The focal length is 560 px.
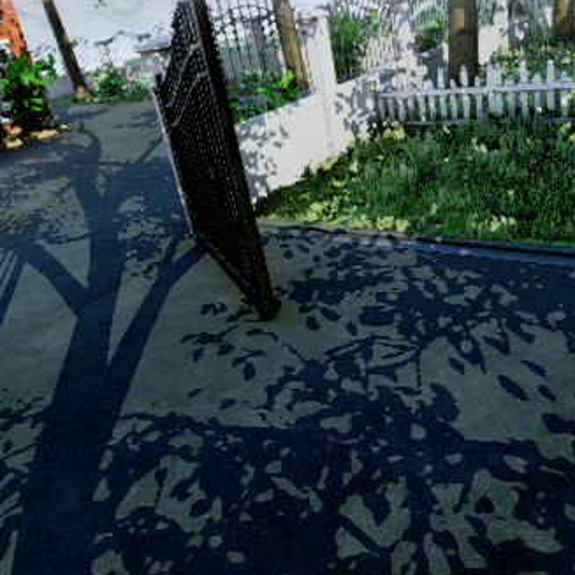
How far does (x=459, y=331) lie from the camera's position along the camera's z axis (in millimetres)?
4640

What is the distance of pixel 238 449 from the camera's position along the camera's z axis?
403 centimetres

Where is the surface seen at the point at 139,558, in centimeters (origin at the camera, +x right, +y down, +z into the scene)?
(-79, 148, 346)

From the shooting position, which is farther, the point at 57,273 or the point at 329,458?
the point at 57,273

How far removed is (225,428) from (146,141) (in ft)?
40.3

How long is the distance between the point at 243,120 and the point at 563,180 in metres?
5.02

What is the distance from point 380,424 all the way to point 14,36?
1961 centimetres

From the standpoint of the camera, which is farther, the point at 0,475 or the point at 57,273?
the point at 57,273

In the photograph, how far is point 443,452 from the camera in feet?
11.7

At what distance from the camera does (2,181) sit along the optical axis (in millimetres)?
13551

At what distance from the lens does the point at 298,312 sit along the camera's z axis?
5.49 metres

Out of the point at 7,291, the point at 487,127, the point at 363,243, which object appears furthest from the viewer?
the point at 487,127

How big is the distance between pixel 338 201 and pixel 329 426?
4.67 metres

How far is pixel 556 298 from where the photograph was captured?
4750 mm

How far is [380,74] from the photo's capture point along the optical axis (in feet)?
35.5

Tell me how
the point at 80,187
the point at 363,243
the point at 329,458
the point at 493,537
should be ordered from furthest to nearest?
the point at 80,187 → the point at 363,243 → the point at 329,458 → the point at 493,537

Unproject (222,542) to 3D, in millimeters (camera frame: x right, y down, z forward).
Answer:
(-335, 1397, 3408)

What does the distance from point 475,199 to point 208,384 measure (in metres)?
4.16

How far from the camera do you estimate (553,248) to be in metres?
5.45

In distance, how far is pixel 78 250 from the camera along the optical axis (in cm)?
829

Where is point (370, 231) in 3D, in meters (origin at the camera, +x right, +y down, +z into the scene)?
(1.03, -0.71, 6.78)

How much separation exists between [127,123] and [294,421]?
16507 millimetres

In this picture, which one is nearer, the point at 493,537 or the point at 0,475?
the point at 493,537
